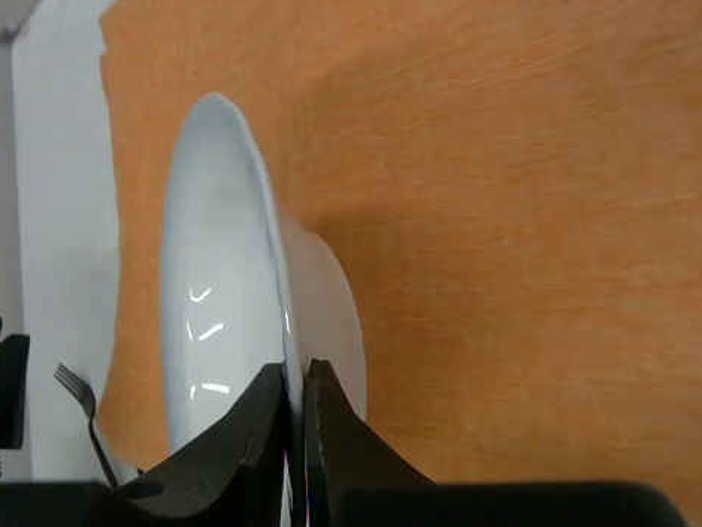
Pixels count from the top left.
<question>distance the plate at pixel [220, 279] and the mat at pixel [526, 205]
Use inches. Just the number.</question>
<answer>5.0</answer>
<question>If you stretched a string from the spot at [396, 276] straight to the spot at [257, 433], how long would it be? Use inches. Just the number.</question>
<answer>7.4</answer>
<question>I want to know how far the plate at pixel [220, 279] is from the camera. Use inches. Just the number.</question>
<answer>9.6</answer>
